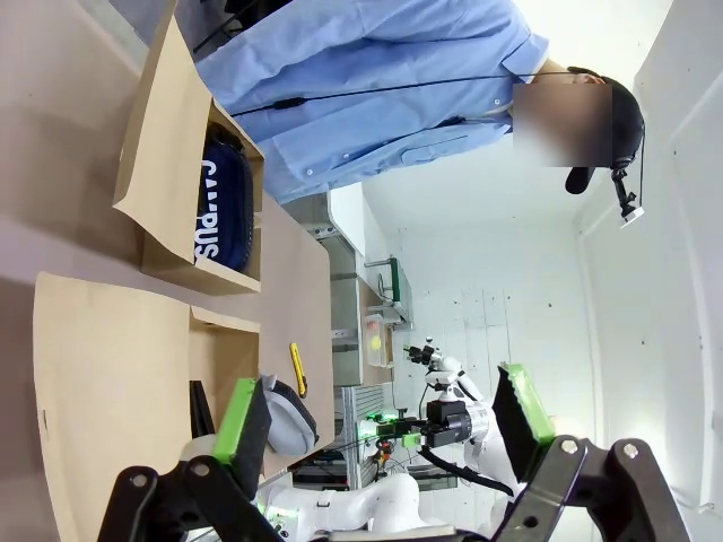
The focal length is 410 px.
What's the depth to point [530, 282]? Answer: roughly 346.9 centimeters
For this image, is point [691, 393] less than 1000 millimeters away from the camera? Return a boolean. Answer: false
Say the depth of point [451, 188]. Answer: roughly 326.4 centimeters
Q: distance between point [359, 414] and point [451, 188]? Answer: roughly 199.2 centimeters
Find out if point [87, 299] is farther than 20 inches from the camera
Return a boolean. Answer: false
